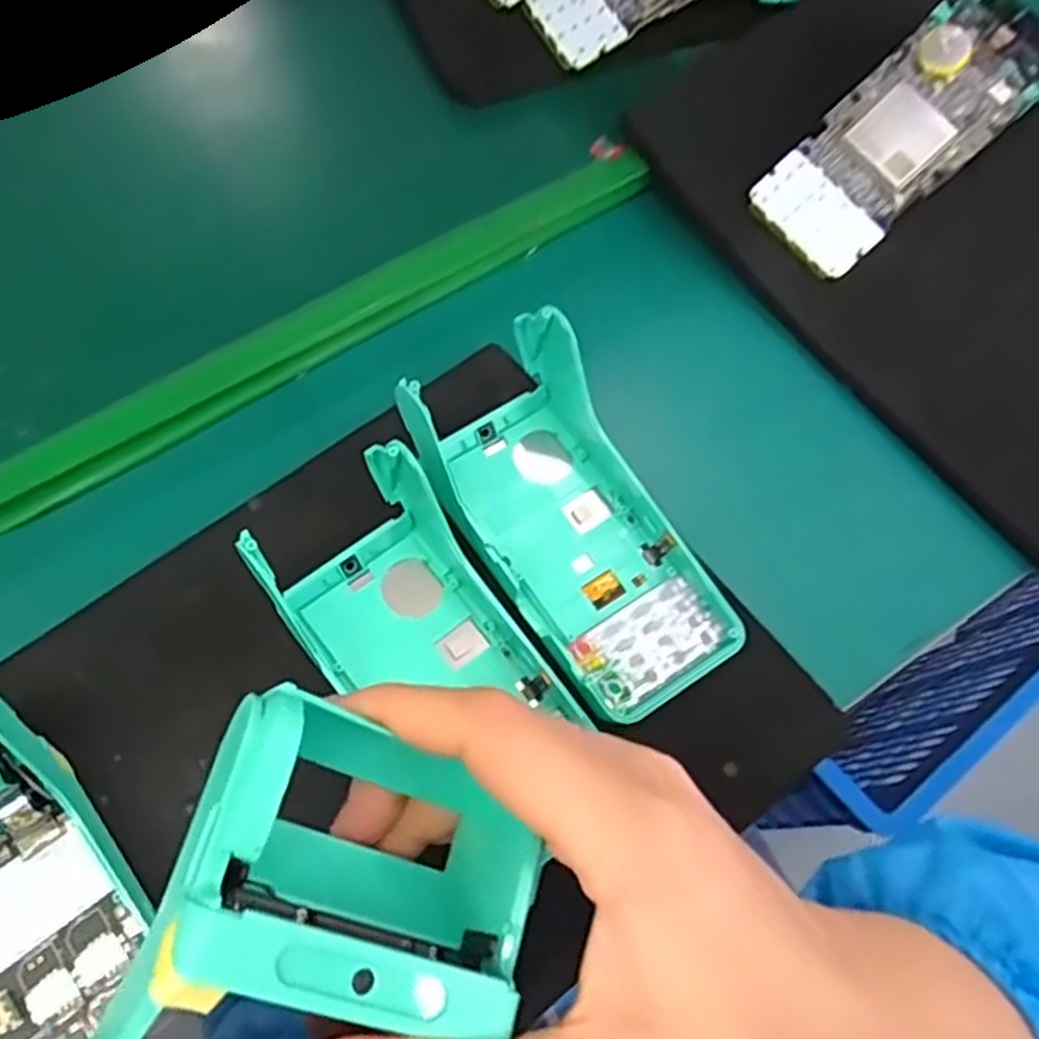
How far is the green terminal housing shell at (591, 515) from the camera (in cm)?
34.2
